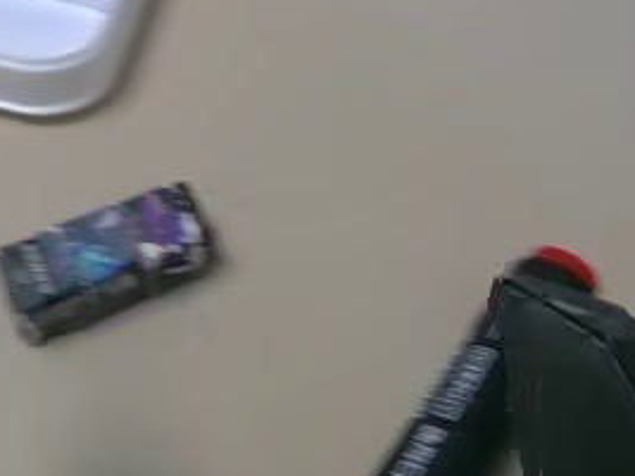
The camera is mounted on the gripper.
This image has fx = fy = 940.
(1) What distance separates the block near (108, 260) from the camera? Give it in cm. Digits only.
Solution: 17.9
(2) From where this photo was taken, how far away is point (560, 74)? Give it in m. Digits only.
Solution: 0.240
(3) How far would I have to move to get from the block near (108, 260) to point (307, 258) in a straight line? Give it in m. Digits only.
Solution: 0.044
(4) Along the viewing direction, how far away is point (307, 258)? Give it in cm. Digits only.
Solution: 20.1
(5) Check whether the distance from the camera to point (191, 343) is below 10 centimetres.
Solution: no
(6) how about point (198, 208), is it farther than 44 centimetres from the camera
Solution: no
